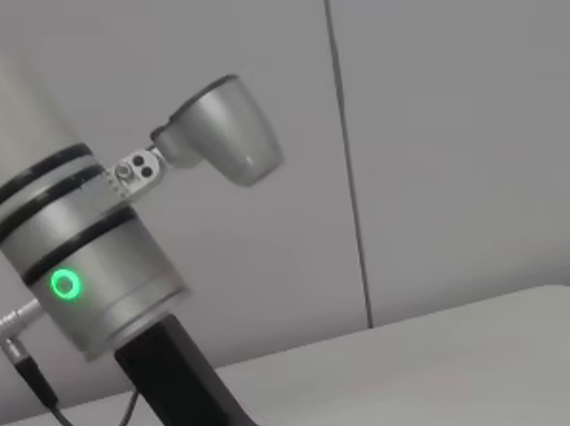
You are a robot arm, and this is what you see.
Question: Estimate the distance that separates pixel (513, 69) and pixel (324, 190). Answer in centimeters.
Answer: 17.2

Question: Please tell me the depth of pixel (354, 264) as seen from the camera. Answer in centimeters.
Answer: 89.4

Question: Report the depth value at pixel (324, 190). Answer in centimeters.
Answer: 86.8

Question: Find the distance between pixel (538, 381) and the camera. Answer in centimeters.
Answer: 78.4

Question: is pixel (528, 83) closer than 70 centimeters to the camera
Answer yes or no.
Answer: no

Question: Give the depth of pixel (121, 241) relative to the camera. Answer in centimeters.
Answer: 50.2

